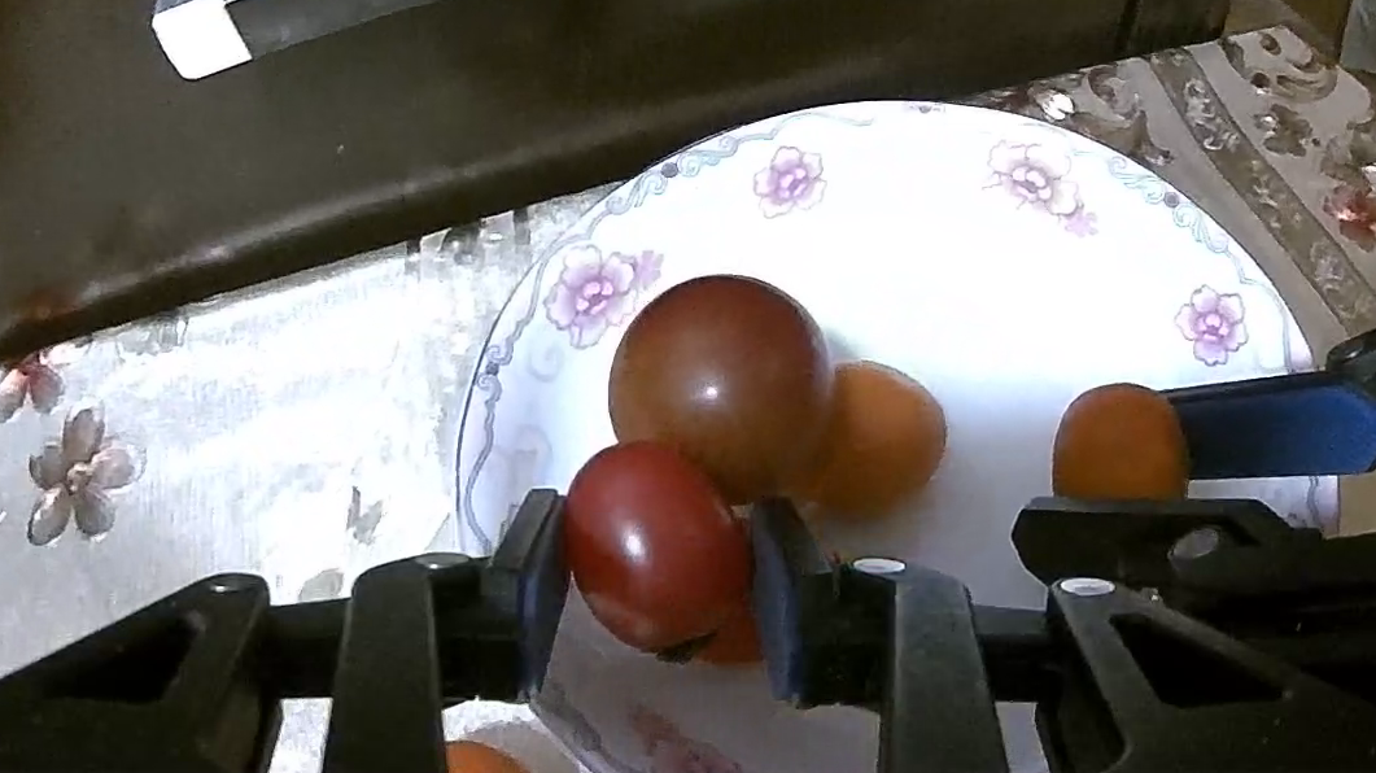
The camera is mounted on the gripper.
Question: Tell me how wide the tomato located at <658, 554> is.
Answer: 25 mm

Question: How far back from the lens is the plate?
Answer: 228 mm

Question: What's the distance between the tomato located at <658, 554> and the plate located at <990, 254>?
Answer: 132 mm

